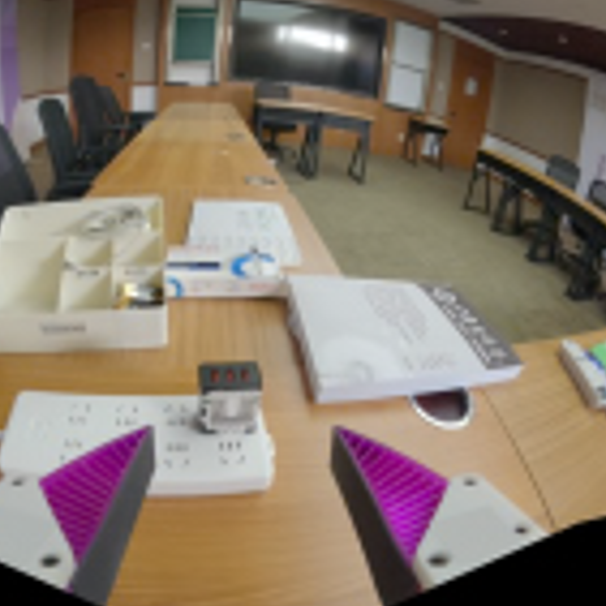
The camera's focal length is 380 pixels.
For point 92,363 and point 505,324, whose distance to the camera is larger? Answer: point 505,324
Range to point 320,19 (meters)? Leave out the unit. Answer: 4.275
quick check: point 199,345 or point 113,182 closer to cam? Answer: point 199,345
